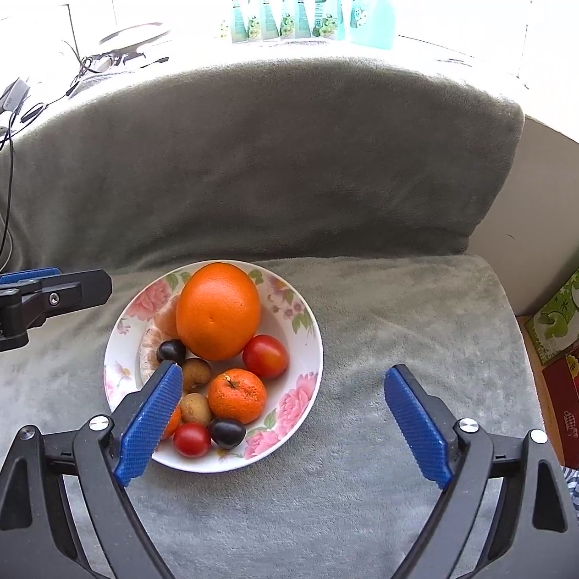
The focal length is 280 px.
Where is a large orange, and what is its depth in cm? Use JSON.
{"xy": [219, 309], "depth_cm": 19.0}
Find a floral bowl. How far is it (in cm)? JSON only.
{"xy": [288, 319], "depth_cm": 22.8}
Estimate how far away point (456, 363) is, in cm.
21.4
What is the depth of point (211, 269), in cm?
20.9
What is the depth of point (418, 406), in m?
0.081
